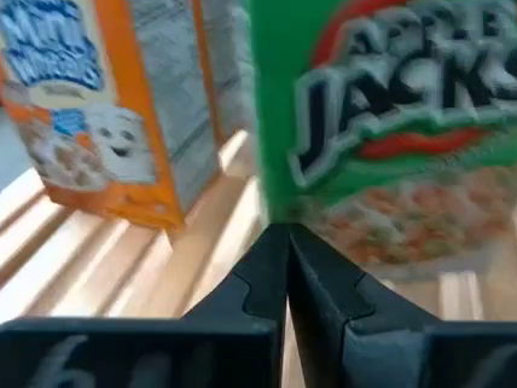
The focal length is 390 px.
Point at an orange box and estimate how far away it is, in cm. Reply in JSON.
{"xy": [77, 19], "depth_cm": 11.8}
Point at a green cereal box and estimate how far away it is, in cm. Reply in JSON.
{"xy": [422, 48], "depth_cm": 8.5}
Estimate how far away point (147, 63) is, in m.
0.123
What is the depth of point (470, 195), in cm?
10.8
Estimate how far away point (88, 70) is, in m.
0.128
